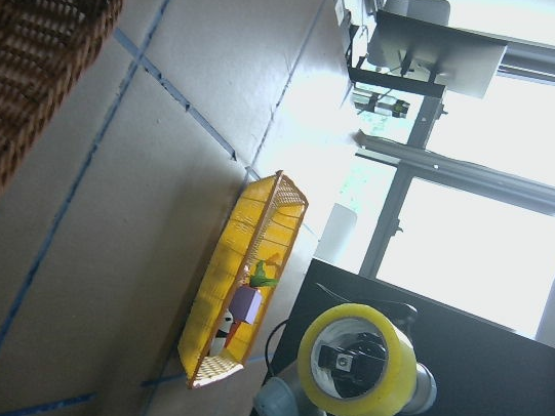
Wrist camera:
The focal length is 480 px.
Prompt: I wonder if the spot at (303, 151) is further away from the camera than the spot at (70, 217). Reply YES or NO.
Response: YES.

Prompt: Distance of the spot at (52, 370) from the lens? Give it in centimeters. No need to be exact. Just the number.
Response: 53

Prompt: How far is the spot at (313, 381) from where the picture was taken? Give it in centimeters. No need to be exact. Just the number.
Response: 49

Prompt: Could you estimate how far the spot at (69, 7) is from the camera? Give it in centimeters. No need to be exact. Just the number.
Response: 34

